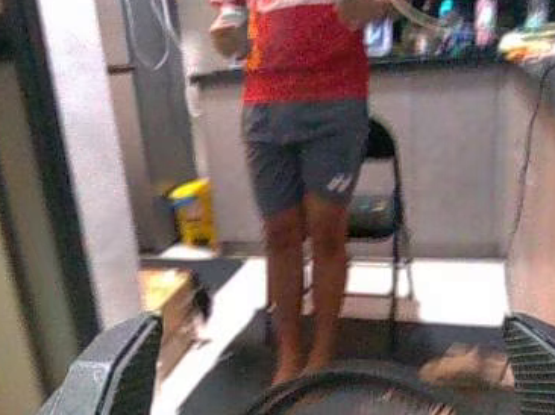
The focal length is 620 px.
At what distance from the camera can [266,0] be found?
1.497 metres

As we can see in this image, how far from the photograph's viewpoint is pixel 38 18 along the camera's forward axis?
3.963ft

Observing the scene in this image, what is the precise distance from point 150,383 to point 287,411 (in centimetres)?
52.7

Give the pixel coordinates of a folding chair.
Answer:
[376, 220]

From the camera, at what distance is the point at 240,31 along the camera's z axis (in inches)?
59.15

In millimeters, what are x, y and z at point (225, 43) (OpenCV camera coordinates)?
(-126, -397, 1513)

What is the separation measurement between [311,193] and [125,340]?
1.429 meters

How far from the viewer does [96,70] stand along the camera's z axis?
1.386 metres

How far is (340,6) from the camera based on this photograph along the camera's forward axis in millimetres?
1339

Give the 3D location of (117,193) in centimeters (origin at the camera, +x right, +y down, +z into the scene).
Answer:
(-37.7, -3.3, 144.9)

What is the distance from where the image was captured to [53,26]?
1253 mm

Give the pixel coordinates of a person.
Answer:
(302,47)

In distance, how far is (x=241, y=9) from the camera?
5.025 feet

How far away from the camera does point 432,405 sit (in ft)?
1.782
